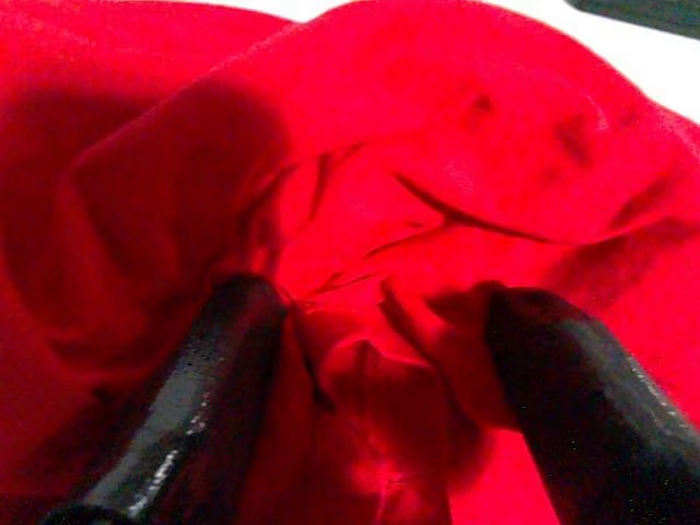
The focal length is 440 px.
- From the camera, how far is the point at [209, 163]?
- ~3.3 in
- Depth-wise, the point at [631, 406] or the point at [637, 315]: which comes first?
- The point at [631, 406]
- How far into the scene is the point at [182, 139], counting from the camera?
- ~3.2 in
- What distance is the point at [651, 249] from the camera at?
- ~3.8 in
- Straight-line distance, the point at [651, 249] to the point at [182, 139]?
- ~3.9 in
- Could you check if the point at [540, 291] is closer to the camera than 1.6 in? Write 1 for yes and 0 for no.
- 0
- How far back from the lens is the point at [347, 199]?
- ~3.6 in
